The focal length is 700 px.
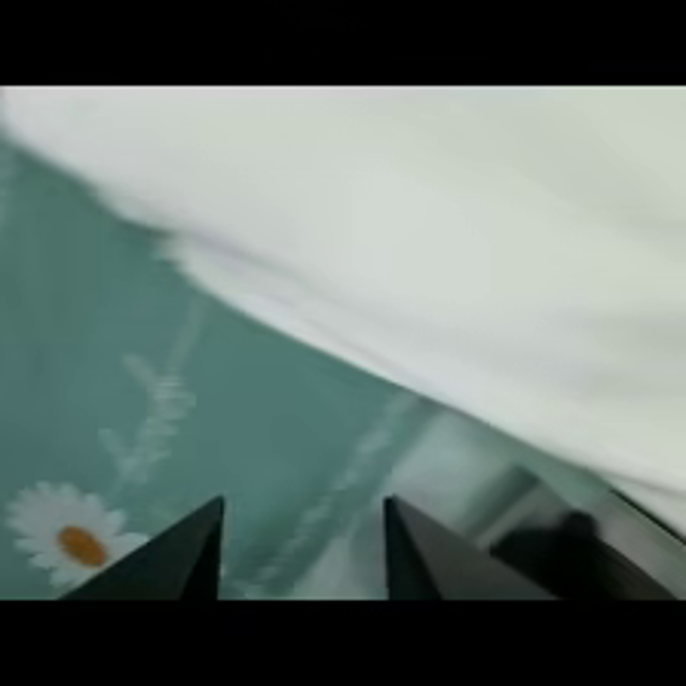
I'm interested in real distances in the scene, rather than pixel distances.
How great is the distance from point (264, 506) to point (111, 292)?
0.550ft

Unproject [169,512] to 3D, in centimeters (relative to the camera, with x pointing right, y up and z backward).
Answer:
(-8.9, -9.2, -48.8)

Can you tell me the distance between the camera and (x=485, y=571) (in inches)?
5.69

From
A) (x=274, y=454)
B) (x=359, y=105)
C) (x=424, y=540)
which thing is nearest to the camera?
(x=424, y=540)

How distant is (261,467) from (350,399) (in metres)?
0.081

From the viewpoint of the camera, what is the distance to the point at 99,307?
434 mm

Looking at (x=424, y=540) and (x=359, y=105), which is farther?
(x=359, y=105)

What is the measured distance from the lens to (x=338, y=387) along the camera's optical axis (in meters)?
0.402

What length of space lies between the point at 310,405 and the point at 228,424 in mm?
58

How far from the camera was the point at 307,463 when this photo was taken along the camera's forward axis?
43.4 centimetres

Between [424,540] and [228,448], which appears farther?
[228,448]

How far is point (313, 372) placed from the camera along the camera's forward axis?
40.2cm

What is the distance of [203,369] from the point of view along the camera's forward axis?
1.389 ft

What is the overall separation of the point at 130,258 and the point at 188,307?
0.149ft

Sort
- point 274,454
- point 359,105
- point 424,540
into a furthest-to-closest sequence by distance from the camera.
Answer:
point 274,454 > point 359,105 > point 424,540

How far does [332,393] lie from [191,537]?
24.9cm

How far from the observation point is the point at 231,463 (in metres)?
0.452

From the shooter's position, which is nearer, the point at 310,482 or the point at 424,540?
the point at 424,540

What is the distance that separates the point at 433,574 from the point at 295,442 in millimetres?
281

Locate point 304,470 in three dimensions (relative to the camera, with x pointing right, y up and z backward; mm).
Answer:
(4, -55, -437)

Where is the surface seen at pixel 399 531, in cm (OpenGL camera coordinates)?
(2.5, -3.7, -17.4)

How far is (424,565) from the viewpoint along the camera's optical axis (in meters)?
0.155

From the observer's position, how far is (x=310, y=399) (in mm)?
412
